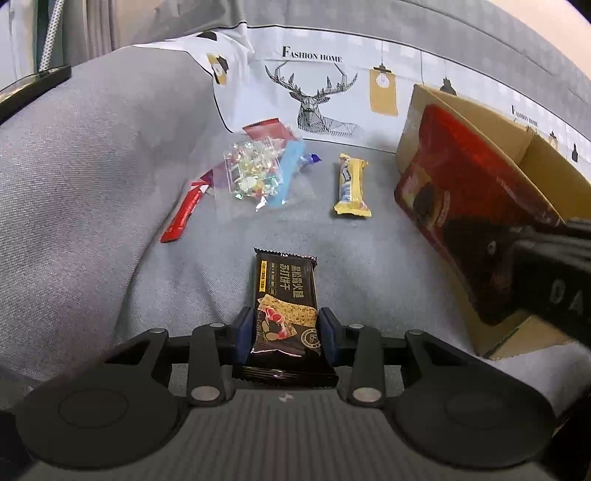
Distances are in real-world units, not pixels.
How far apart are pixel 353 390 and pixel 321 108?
0.538m

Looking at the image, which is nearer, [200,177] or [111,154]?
[111,154]

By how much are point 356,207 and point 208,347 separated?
0.816 ft

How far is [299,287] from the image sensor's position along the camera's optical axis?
0.172 meters

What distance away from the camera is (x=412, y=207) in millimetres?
170

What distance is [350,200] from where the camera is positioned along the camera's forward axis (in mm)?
298

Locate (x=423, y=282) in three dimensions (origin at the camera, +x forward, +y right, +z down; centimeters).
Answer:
(24.6, 13.2, 3.4)

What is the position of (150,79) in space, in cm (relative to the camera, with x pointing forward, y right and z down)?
(21.6, -14.1, -17.1)

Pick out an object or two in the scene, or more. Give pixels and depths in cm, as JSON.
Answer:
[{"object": "black cracker bar", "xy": [285, 303], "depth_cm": 16.2}]

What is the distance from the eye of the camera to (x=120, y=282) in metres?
0.166

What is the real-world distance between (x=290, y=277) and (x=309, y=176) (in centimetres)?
21.6

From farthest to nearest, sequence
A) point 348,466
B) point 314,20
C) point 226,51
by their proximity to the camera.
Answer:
point 314,20, point 226,51, point 348,466

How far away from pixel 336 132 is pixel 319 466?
1.655ft

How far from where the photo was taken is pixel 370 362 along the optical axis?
0.251ft

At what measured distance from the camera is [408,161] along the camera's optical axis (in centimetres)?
38.0

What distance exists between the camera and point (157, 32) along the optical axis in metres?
0.474

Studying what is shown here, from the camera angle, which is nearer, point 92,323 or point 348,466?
point 348,466

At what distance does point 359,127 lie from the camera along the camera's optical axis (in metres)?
0.486
